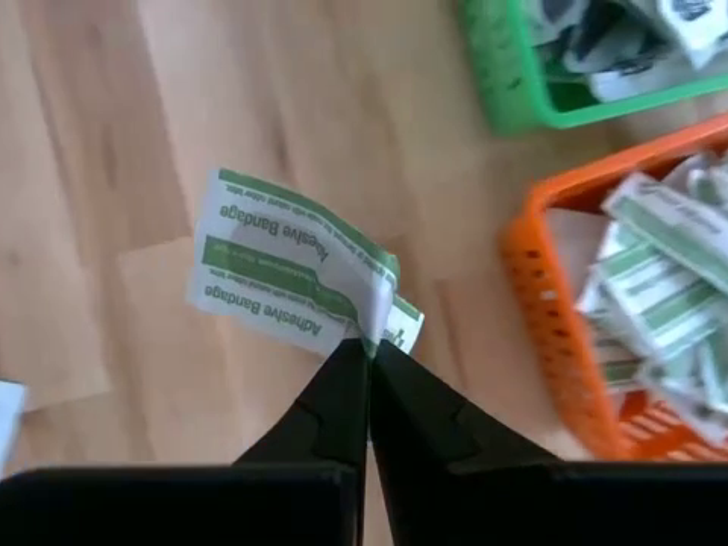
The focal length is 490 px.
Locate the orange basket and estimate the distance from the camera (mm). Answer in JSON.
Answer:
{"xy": [542, 304], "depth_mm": 174}

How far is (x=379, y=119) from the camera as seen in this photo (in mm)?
199

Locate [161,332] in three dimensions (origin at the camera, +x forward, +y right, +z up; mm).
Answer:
(181, -77, -23)

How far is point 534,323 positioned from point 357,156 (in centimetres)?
9.5

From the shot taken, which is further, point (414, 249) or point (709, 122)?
point (414, 249)

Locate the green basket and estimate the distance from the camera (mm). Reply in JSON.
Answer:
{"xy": [513, 91], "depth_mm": 167}

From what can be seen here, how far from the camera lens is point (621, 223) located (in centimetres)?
16.6

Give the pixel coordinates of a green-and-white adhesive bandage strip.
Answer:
(285, 270)

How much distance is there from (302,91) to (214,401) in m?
0.126

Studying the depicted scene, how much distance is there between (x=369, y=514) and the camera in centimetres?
19.3

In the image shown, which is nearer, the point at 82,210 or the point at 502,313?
the point at 82,210

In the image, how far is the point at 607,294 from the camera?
0.158 metres

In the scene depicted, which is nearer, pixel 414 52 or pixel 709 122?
pixel 709 122

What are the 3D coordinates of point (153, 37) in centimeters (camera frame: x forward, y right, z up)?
(18.3, -8.2, 9.2)

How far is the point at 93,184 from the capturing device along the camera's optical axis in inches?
6.98

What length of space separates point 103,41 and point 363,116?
104 millimetres

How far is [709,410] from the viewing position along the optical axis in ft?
0.528

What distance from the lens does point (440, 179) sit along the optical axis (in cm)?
20.3

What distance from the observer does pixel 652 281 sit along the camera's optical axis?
0.162m

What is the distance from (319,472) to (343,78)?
18.7 centimetres
